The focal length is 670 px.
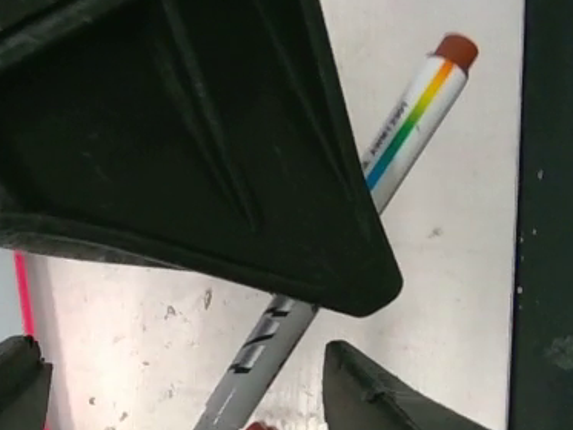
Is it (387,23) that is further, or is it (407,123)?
(387,23)

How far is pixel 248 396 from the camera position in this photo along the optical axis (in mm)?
142

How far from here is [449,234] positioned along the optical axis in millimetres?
347

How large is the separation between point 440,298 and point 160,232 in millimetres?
247

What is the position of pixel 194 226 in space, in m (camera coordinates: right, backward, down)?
(-0.017, -0.120, 0.002)

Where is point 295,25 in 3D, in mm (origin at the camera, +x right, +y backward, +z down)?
(1, -116, -31)

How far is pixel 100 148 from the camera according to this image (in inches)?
4.32

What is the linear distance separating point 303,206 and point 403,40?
270mm

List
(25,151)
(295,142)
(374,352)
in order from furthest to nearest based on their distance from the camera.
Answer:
1. (374,352)
2. (295,142)
3. (25,151)

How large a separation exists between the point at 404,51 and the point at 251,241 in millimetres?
274

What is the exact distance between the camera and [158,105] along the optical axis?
113 millimetres

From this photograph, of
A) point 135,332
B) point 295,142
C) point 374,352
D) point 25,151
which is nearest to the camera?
point 25,151

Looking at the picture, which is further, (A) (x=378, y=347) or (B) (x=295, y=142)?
(A) (x=378, y=347)

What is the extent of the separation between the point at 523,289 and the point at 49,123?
27.8 cm

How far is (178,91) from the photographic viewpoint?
11.3cm

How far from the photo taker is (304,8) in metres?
0.113

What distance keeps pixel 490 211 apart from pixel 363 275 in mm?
224

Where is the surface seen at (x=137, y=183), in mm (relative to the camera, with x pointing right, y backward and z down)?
(-26, -114, -5)

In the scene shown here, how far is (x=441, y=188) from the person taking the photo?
0.353 metres

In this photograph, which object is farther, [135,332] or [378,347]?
[135,332]

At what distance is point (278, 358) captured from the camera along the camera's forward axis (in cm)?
14.4

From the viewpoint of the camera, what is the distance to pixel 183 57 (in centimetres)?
10.9

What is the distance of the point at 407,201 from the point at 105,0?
274mm
